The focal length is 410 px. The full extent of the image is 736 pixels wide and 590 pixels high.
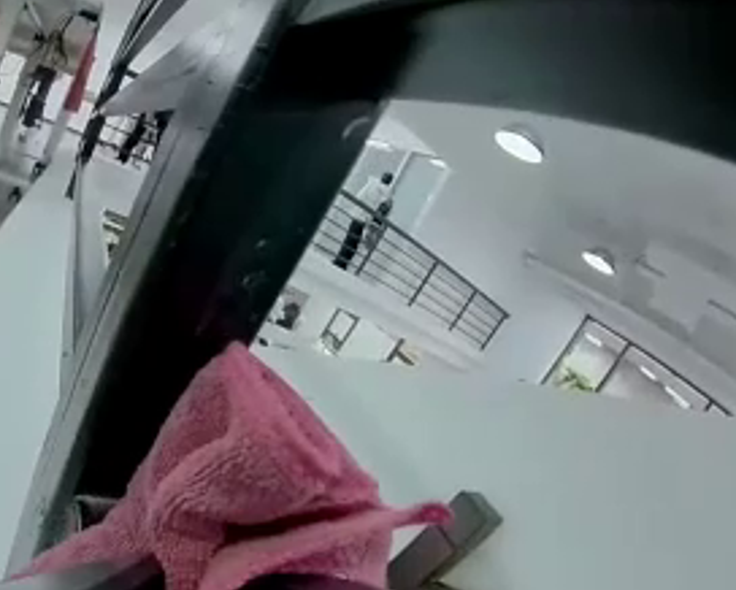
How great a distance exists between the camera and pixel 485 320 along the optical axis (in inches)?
285.09

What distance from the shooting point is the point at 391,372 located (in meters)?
1.85

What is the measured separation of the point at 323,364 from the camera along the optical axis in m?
2.17

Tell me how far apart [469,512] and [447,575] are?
26.3cm

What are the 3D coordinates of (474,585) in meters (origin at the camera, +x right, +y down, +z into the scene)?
(0.420, 0.918, 1.214)

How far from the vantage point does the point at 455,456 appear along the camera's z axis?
149.1 centimetres

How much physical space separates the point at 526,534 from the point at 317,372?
1.28 m

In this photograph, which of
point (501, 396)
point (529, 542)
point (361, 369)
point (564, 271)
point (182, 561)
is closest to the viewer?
point (182, 561)

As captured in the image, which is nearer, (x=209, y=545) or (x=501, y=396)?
(x=209, y=545)

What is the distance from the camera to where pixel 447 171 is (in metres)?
5.66

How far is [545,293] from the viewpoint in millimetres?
7261

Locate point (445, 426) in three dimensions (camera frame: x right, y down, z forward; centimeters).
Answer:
(30.8, 48.3, 157.3)

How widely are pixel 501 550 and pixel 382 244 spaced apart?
15.337 feet

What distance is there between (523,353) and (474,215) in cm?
251.1

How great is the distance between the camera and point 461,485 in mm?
1424

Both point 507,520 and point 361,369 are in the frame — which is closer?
point 507,520

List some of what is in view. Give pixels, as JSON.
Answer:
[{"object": "cloth", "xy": [220, 523]}]

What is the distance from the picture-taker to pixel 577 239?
6.82 meters
